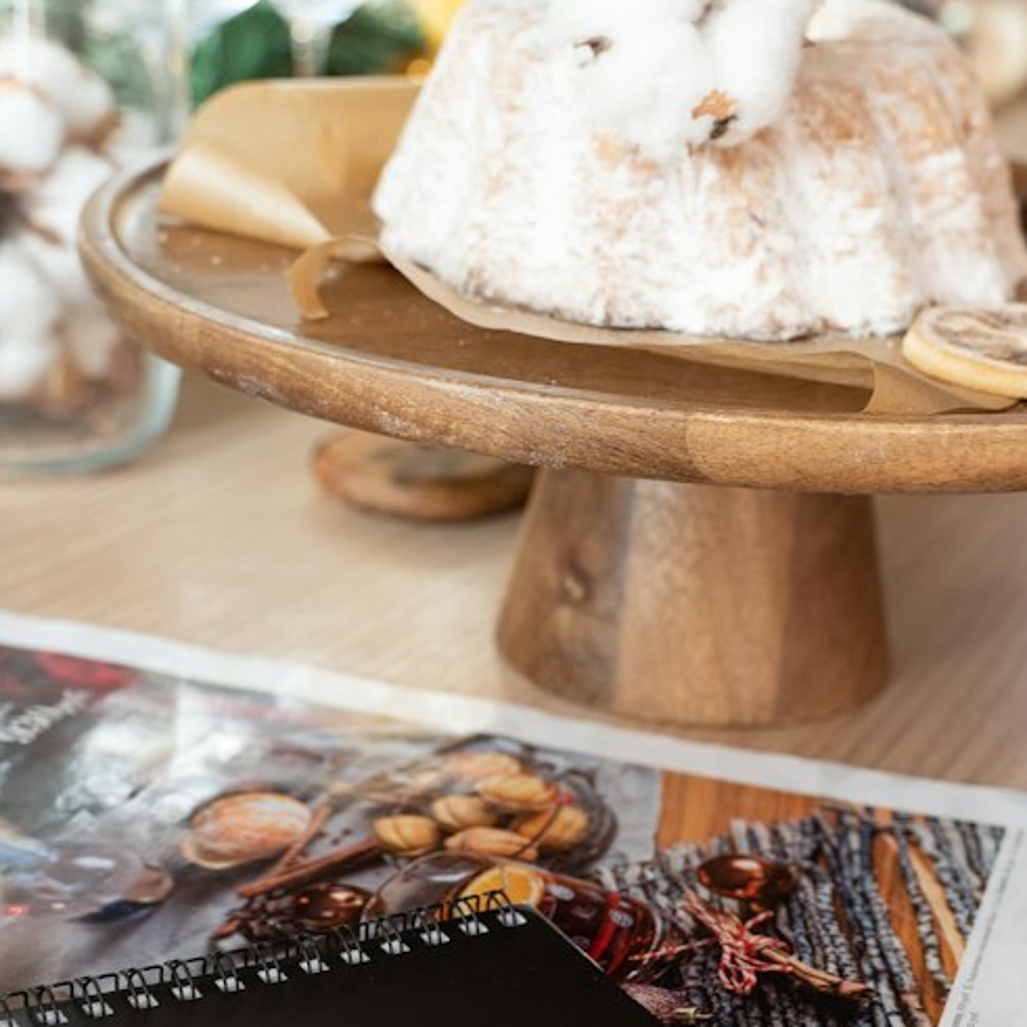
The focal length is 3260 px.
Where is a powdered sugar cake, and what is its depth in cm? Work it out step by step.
Pixel: (708, 214)
Edge pixels: (383, 176), (1015, 208)
Span in pixels = sqrt((1015 - 383)^2 + (208 - 176)^2) = 633 px
Physical span: about 14.3 cm
Distance = focal length * physical span / span in pixels = 3260 * 14.3 / 633 = 73.6 cm
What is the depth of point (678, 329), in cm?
72.8
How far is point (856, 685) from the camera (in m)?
0.797
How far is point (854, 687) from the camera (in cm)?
79.6
